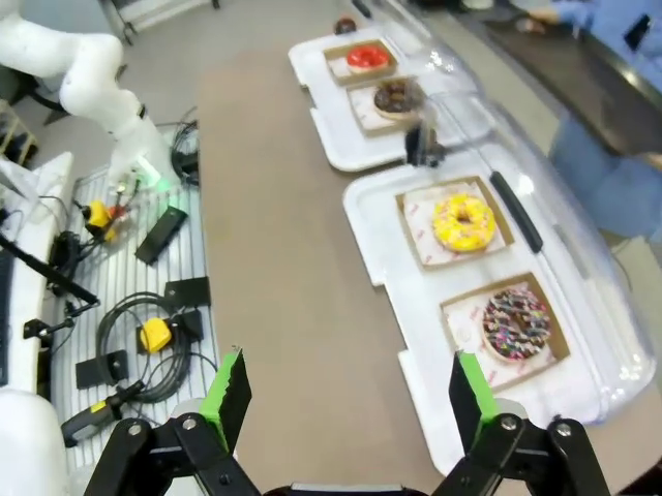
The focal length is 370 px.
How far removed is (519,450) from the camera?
81 millimetres

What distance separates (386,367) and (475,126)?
1.050ft

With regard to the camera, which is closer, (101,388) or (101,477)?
(101,477)

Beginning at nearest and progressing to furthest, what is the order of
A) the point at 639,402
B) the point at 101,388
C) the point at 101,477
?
1. the point at 101,477
2. the point at 639,402
3. the point at 101,388

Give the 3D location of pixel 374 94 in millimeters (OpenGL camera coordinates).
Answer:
(84, 315, -677)

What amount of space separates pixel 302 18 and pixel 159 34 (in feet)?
4.864

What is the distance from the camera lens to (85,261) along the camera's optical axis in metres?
0.819

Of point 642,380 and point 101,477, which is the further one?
point 642,380

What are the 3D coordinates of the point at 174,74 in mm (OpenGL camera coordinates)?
(-1157, 1339, -2363)

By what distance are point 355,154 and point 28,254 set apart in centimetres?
59.6

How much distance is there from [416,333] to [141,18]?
13.434 ft

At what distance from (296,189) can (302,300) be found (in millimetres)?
204

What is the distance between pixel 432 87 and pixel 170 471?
1.667 feet

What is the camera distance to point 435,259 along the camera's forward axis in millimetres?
522

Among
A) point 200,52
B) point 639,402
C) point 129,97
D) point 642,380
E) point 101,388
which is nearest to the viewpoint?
point 642,380

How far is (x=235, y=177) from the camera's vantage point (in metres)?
0.669

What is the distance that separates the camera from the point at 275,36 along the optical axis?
239.0cm

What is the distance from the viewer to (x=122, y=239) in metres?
0.836

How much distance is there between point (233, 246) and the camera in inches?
23.43

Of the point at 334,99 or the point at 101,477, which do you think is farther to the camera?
the point at 334,99

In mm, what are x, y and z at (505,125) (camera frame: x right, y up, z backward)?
(213, 162, -407)

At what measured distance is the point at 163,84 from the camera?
91.38 inches

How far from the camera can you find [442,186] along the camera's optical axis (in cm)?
55.5
